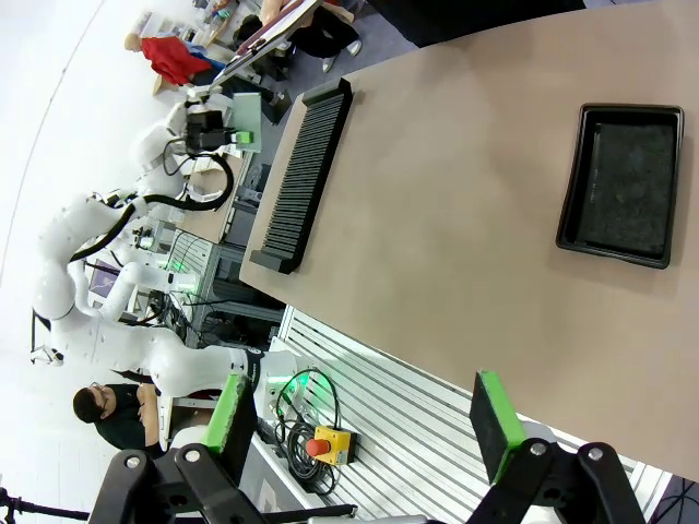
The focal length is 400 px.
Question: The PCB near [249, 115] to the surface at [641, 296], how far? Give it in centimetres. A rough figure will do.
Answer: 76cm

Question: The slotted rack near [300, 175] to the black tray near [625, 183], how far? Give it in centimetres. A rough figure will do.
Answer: 73cm

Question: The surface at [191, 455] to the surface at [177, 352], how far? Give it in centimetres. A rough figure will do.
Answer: 85cm

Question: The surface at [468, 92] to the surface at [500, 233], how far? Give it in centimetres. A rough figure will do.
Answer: 27cm

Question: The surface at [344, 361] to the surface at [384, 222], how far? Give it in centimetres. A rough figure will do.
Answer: 38cm

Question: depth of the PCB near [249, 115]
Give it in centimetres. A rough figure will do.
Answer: 76cm

